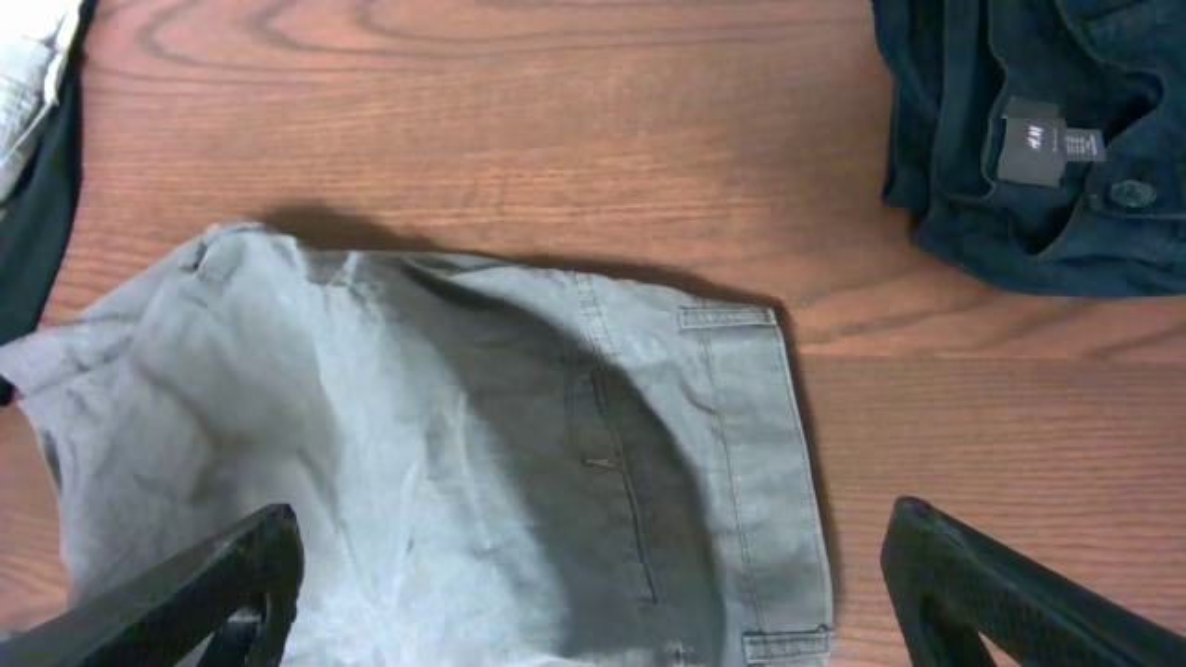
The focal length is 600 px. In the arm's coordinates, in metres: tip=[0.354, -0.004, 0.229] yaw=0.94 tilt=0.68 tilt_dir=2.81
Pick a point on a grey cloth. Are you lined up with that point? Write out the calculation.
Grey cloth: at (516, 427)
Spot straight below the gripper: (689, 493)
Error right in the image ≈ -0.073 m
Error up in the image ≈ 0.030 m
Image right, in the arm's axes = (cos(yaw), sin(yaw)) = (cos(0.94), sin(0.94)) = (0.590, 0.808)
Image up, in the arm's axes = (-sin(yaw), cos(yaw)) = (-0.808, 0.590)
Move = error right * image right + error up * image up = -0.073 * (0.590, 0.808) + 0.030 * (-0.808, 0.590) = (-0.067, -0.041) m
Target = tip + move = (0.354, -0.004) + (-0.067, -0.041) = (0.287, -0.045) m
Distance to move = sqrt((-0.067)^2 + (-0.041)^2) = 0.079 m
Lined up (within 0.02 m)? 0.079 >= 0.02, so no
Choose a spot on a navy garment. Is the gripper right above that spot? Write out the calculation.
Navy garment: at (1085, 238)
Spot straight below the gripper: (689, 493)
Error right in the image ≈ 0.183 m
Error up in the image ≈ 0.114 m
Image right, in the arm's axes = (cos(yaw), sin(yaw)) = (cos(0.94), sin(0.94)) = (0.590, 0.808)
Image up, in the arm's axes = (-sin(yaw), cos(yaw)) = (-0.808, 0.590)
Move = error right * image right + error up * image up = 0.183 * (0.590, 0.808) + 0.114 * (-0.808, 0.590) = (0.016, 0.215) m
Target = tip + move = (0.354, -0.004) + (0.016, 0.215) = (0.370, 0.211) m
Distance to move = sqrt(0.016^2 + 0.215^2) = 0.216 m
Lined up (within 0.02 m)? 0.216 >= 0.02, so no
